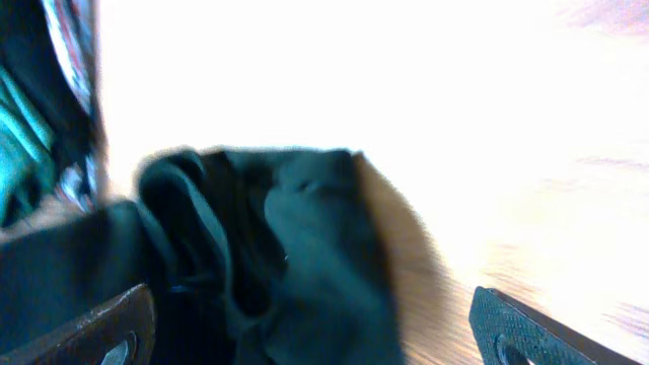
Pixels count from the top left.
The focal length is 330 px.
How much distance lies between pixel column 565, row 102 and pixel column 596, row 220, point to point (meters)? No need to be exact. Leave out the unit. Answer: 0.04
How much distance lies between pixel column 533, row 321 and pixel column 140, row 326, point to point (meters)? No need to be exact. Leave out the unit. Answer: 0.09
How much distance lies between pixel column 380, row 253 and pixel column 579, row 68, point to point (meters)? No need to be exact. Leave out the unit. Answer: 0.11
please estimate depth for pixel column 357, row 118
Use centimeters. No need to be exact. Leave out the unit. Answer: 16
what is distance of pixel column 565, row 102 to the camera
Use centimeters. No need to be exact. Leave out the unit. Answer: 11
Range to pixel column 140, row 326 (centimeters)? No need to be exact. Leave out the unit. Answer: 9
